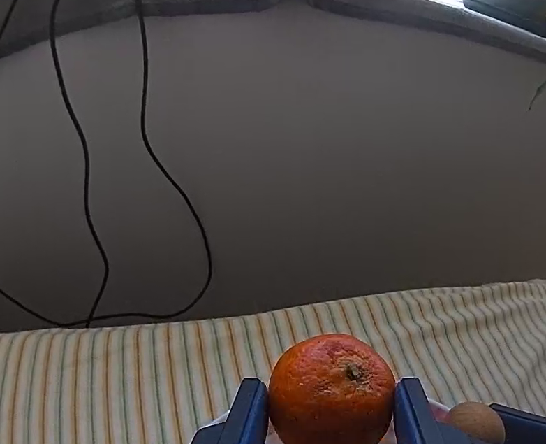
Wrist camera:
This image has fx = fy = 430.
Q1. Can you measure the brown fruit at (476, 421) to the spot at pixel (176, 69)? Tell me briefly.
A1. Just about 0.302 meters.

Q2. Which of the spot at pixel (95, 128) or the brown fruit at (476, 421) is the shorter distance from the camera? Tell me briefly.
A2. The brown fruit at (476, 421) is nearer.

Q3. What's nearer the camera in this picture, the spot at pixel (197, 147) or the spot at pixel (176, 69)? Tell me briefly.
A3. The spot at pixel (176, 69), it seems.

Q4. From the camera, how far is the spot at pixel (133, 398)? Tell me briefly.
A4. It's about 0.209 meters away.

